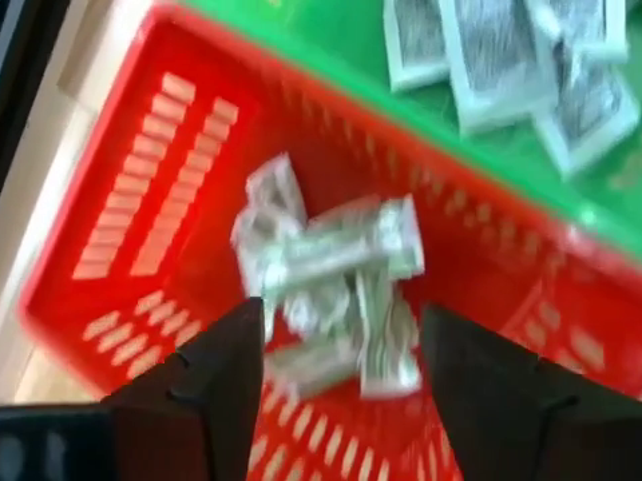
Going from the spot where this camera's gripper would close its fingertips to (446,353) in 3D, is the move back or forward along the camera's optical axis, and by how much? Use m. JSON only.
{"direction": "back", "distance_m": 0.019}

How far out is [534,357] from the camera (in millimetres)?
76

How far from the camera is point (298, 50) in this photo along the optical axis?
0.351 feet

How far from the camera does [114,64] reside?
188 millimetres

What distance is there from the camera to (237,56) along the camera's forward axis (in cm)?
11.4

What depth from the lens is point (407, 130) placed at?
0.333ft

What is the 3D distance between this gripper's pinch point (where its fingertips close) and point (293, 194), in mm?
66

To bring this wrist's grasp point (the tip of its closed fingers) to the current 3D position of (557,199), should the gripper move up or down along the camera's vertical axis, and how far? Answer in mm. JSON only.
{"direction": "up", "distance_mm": 29}

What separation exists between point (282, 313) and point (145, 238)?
61 millimetres

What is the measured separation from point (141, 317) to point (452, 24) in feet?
0.487

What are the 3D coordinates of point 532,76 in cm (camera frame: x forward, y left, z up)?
(13.2, -6.4, 4.9)

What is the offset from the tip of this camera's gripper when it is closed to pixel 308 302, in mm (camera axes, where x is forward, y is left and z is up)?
(44, 11, -2)

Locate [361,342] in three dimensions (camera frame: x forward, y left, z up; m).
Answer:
(0.149, -0.014, -0.035)

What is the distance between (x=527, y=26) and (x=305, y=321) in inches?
4.63

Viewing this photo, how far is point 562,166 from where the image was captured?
0.139 meters

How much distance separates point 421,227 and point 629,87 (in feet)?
0.249

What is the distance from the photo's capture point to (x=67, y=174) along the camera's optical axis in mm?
199

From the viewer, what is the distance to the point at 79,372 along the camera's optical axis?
0.133 m

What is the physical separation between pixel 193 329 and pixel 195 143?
73 millimetres

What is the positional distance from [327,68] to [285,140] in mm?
63

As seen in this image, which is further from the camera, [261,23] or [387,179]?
[387,179]

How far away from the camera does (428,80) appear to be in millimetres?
147

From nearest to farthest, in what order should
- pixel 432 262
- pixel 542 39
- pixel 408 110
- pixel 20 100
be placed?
1. pixel 408 110
2. pixel 542 39
3. pixel 432 262
4. pixel 20 100

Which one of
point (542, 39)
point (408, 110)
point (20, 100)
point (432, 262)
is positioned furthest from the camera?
point (20, 100)

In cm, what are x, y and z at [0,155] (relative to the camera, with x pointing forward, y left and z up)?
(20.2, 15.4, 4.1)

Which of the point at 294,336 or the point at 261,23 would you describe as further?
the point at 294,336

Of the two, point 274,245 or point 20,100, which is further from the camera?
point 20,100
